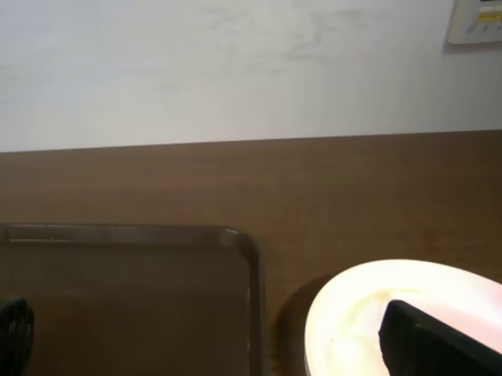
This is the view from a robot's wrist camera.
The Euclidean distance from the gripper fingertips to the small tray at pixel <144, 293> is 265mm.
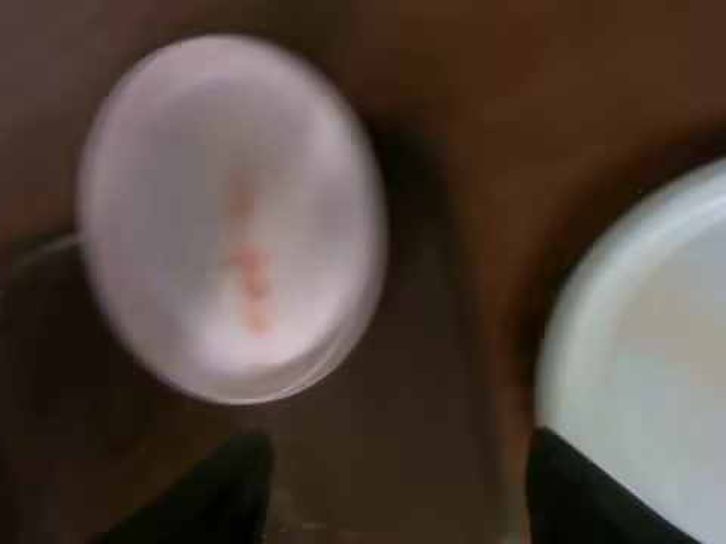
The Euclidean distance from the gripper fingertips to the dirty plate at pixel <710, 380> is 157mm.
